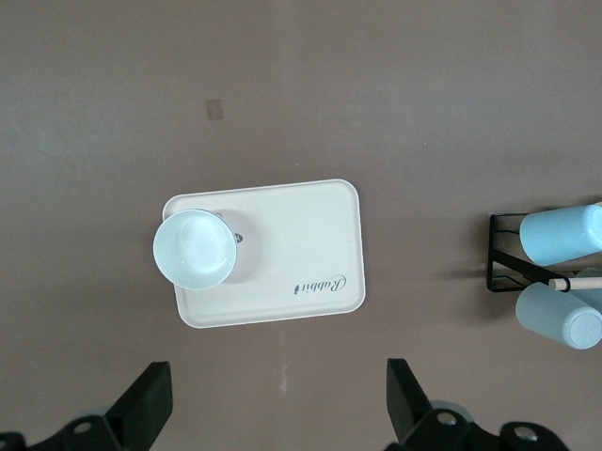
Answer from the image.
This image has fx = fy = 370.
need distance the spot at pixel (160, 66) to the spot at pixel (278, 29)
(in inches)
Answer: 7.2 inches.
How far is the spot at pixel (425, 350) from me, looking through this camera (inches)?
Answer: 24.8 inches.
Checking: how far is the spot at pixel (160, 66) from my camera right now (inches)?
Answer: 21.1 inches.
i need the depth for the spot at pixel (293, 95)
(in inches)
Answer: 21.6 inches.
